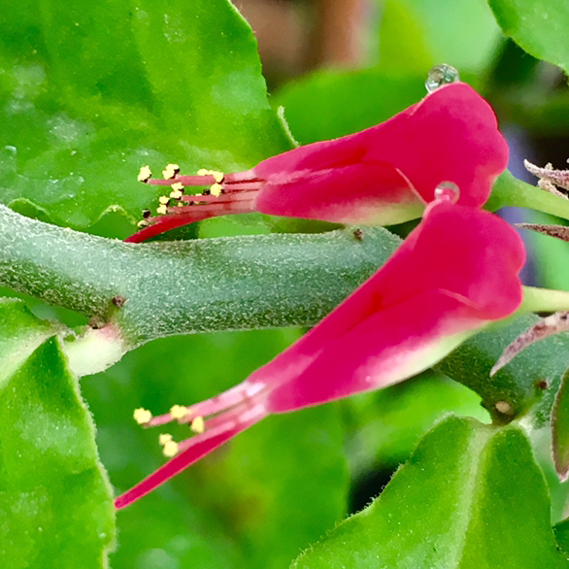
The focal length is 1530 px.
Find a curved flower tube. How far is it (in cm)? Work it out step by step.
Location: (369, 332)
Edges: (116, 503), (518, 236)
Size in pixels = sqrt((518 - 116)^2 + (503 - 236)^2) = 483 px
True size ≈ 1.9 cm
Depth = focal length * true size / size in pixels = 1530 * 1.9 / 483 = 6.0 cm
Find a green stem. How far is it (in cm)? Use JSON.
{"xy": [146, 275], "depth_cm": 7.1}
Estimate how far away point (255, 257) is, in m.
0.073
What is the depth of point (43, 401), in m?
0.067
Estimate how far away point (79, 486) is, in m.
0.065
